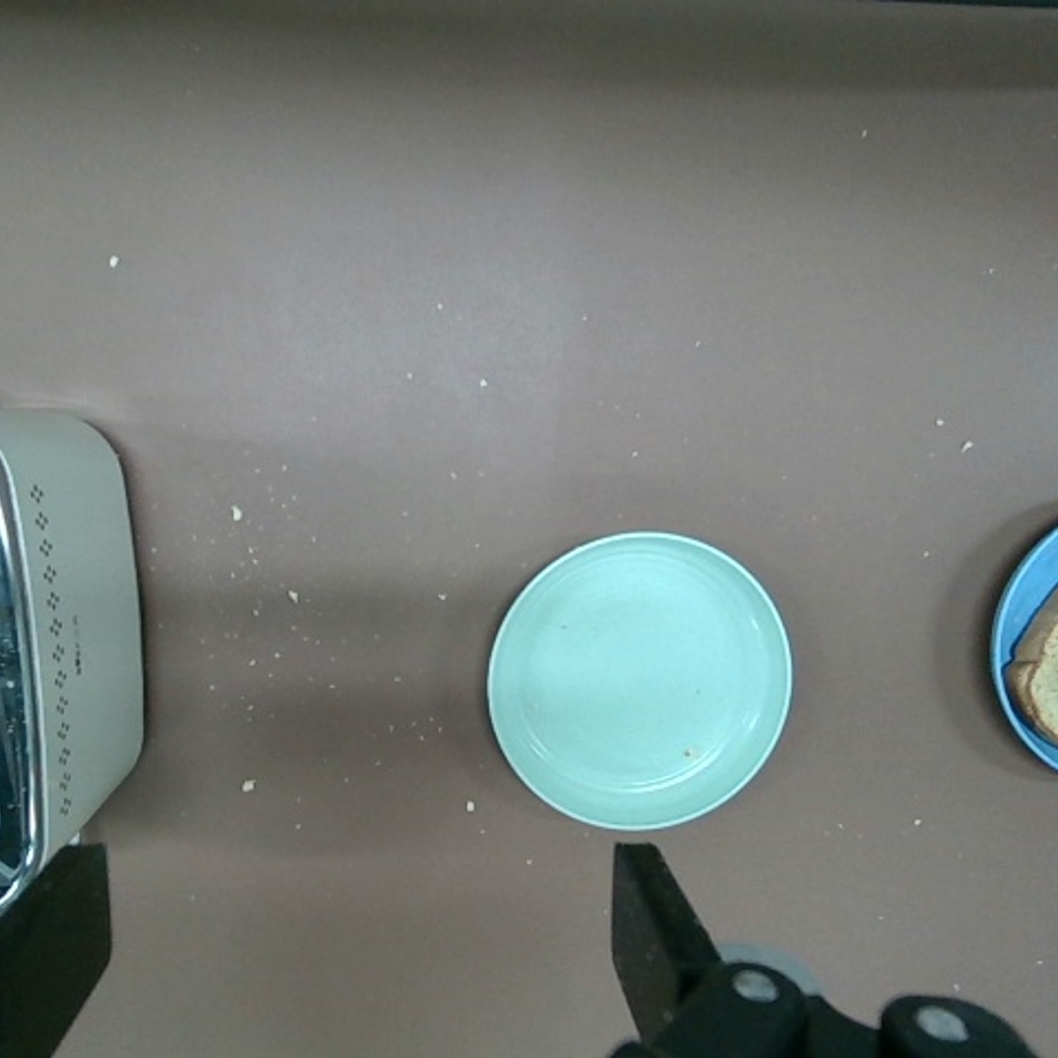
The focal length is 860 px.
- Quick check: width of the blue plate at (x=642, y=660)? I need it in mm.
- 199 mm
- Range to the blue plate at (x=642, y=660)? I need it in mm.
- 569 mm
